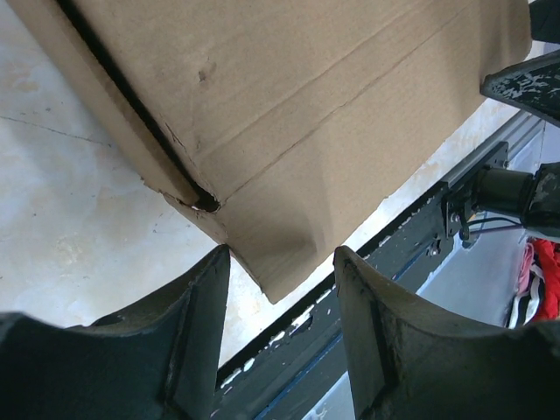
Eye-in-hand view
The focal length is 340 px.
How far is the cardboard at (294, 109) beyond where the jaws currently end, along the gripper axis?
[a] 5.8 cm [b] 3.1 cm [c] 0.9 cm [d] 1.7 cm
b
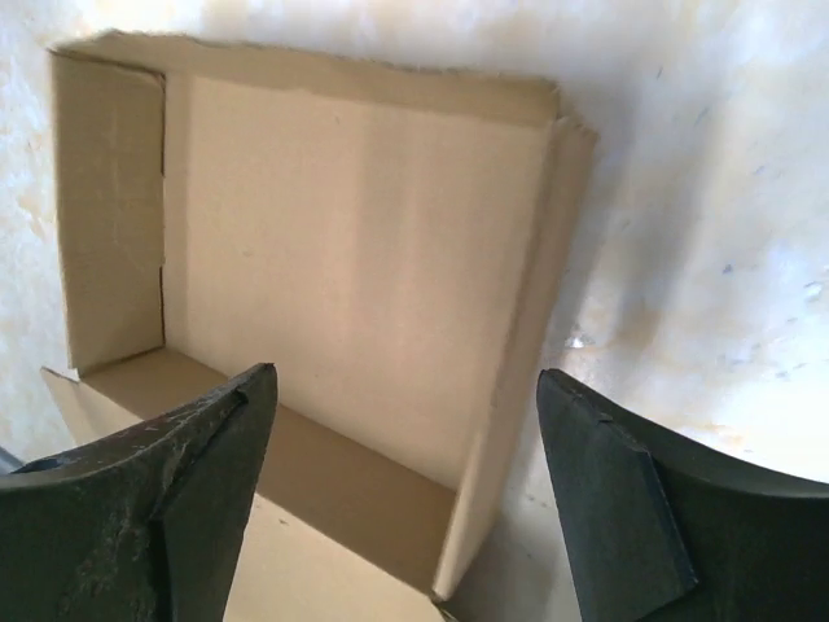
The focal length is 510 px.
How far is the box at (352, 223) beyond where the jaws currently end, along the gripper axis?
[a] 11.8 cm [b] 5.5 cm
a
